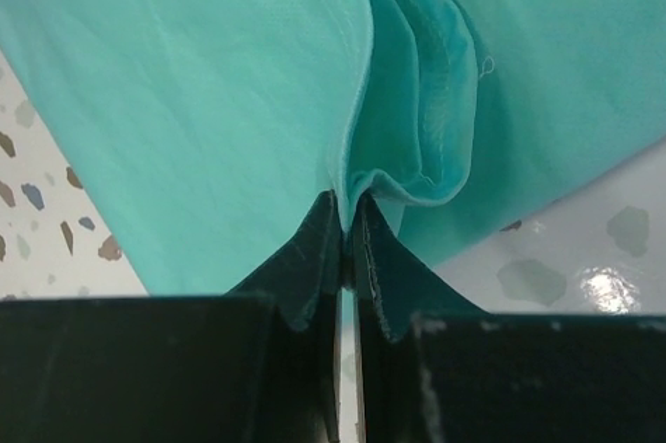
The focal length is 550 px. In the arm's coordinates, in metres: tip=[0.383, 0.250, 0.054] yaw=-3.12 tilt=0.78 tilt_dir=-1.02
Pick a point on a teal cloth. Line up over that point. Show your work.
Teal cloth: at (234, 41)
Going straight down, the gripper lands at: (398, 173)
Gap right in the picture ≈ -0.056 m
Gap up in the picture ≈ 0.042 m
Picture right, in the arm's axes = (cos(yaw), sin(yaw)) = (cos(-3.12), sin(-3.12)) = (-1.000, -0.022)
Picture up, in the arm's axes = (-sin(yaw), cos(yaw)) = (0.022, -1.000)
Move = gap right * picture right + gap up * picture up = -0.056 * (-1.000, -0.022) + 0.042 * (0.022, -1.000) = (0.057, -0.041) m
Goal = tip + move = (0.383, 0.250) + (0.057, -0.041) = (0.440, 0.209) m
Length of the move = sqrt(0.057^2 + (-0.041)^2) = 0.070 m
Lined up before moving (within 0.02 m)? 0.070 >= 0.02, so no
